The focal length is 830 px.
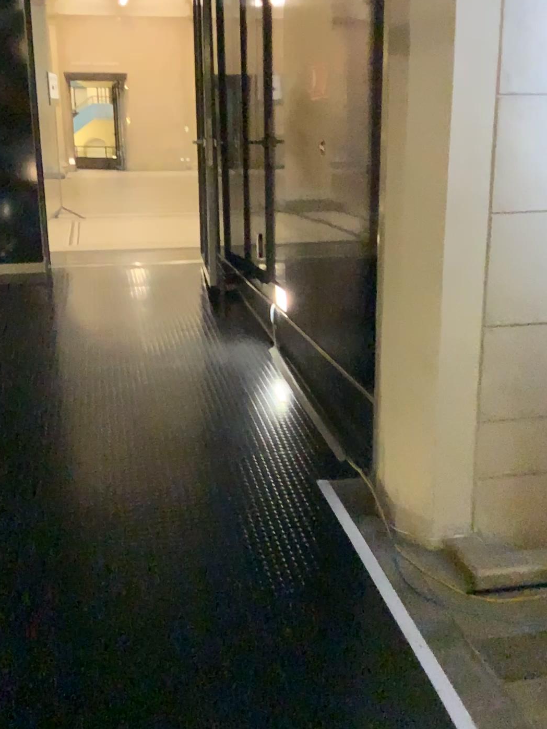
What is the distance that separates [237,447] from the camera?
12.2 feet

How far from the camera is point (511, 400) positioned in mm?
3067

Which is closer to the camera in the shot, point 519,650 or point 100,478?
point 519,650

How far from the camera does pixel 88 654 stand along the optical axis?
2.40 meters

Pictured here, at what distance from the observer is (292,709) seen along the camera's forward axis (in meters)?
2.18

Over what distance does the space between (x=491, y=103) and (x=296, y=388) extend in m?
2.03

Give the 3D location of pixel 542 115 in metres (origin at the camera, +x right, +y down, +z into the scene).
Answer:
(0.92, -0.85, 2.80)

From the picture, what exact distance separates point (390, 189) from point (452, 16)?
0.59m

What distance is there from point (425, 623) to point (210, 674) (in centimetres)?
75

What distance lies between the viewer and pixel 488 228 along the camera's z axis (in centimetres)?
289

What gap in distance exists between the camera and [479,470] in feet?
10.3

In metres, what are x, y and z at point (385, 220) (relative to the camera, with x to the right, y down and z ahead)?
(0.41, -0.52, 2.97)

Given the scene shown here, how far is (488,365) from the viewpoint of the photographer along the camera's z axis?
3026 millimetres

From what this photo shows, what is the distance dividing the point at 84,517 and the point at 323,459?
108 centimetres

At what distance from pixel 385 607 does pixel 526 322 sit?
1148 mm

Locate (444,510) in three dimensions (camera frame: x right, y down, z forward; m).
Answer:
(0.65, 0.55, 3.17)

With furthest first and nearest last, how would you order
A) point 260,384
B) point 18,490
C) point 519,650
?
point 260,384, point 18,490, point 519,650

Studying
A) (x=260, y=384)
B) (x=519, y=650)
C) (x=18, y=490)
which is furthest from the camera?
(x=260, y=384)

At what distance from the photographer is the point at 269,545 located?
292 centimetres

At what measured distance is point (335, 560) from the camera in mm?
2835

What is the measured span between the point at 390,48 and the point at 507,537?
1.85 m

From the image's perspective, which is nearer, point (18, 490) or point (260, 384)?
point (18, 490)
